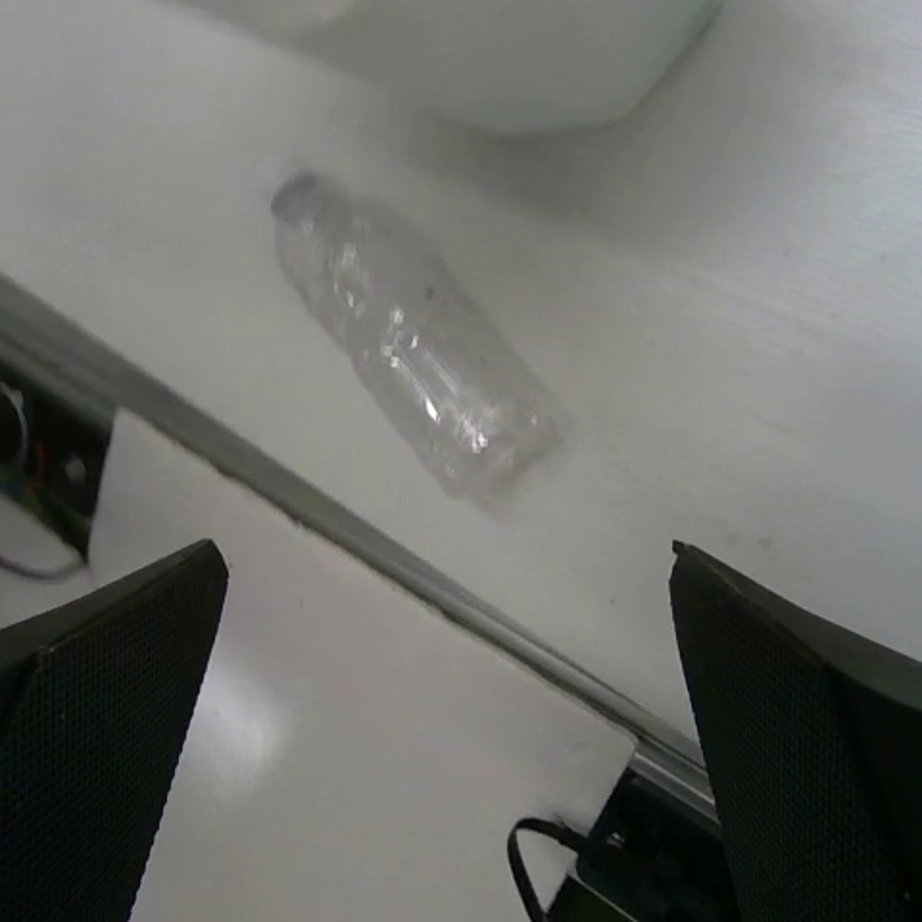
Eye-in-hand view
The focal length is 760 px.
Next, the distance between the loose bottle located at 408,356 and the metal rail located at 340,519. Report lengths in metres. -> 0.134m
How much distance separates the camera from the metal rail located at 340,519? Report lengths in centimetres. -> 45.5cm
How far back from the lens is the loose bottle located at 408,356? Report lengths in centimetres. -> 36.4cm
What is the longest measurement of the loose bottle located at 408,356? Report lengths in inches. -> 7.9in
